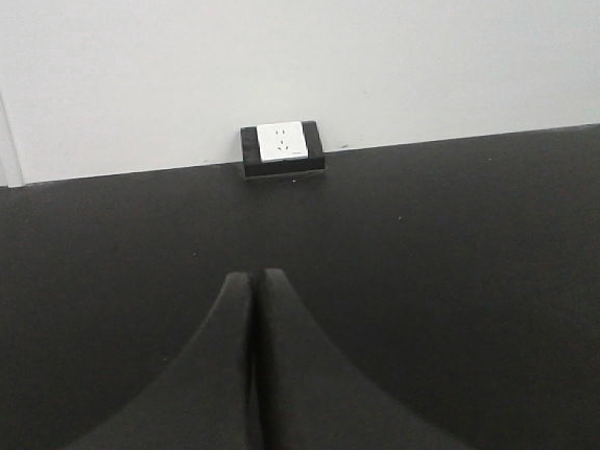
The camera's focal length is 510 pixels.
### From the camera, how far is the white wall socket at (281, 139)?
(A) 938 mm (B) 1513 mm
A

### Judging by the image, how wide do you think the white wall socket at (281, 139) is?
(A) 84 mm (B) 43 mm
A

